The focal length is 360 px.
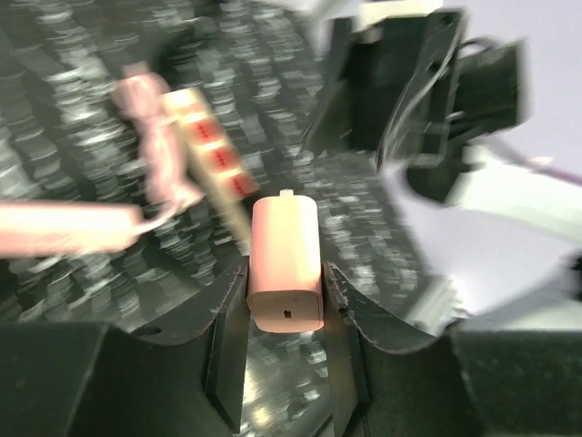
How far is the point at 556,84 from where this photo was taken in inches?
25.45

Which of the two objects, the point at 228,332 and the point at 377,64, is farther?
the point at 377,64

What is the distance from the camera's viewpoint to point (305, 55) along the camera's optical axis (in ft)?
2.589

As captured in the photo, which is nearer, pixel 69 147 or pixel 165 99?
pixel 69 147

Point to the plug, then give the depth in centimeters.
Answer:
[286, 259], 12.8 centimeters

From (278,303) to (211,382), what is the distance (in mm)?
57

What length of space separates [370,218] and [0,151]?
0.607 meters

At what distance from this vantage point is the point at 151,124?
0.432m

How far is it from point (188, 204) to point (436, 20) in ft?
1.125

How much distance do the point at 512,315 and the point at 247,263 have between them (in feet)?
1.602

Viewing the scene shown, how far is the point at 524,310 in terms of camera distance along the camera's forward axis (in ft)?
1.537

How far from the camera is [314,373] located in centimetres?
51.1

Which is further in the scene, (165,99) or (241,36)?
(241,36)

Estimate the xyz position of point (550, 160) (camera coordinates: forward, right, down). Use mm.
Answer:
(686, 505, -119)

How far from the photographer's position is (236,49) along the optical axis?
63.9cm

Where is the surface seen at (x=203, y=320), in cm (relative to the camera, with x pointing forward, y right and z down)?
(8.0, -2.0, 2.3)

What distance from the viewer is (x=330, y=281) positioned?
118mm

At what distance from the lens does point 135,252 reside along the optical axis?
1.315ft
